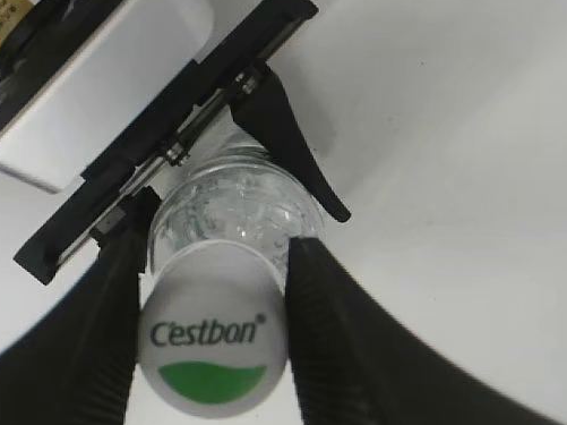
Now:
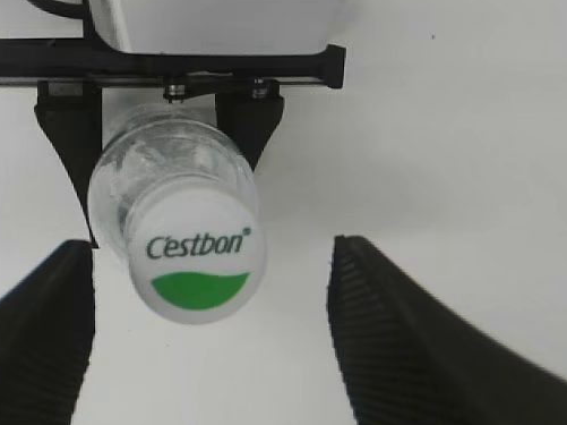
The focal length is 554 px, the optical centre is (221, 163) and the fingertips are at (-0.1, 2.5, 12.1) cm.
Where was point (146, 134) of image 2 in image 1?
[164, 218]
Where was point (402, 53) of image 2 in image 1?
out of view
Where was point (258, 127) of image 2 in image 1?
[275, 114]
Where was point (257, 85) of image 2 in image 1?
[241, 81]
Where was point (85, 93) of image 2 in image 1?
[127, 210]
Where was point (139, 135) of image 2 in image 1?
[160, 223]
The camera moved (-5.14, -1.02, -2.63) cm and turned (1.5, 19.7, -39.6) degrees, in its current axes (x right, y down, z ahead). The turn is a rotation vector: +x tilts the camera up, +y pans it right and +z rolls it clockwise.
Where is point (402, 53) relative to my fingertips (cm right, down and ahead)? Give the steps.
Same point in image 1: out of view, so can't triangulate
Depth ≈ 33.8 cm
Right of the camera = (x − centre x) × depth ÷ focal length = (402 − 221) × 33.8 ÷ 554 = 11.0 cm
Down from the camera = (y − centre y) × depth ÷ focal length = (53 − 163) × 33.8 ÷ 554 = -6.7 cm
From the fingertips = (right, down, depth) − fingertips = (11.0, -6.7, 33.8) − (-0.1, 2.5, 12.1) = (11.1, -9.2, 21.7) cm
Is that point where the fingertips would close? no
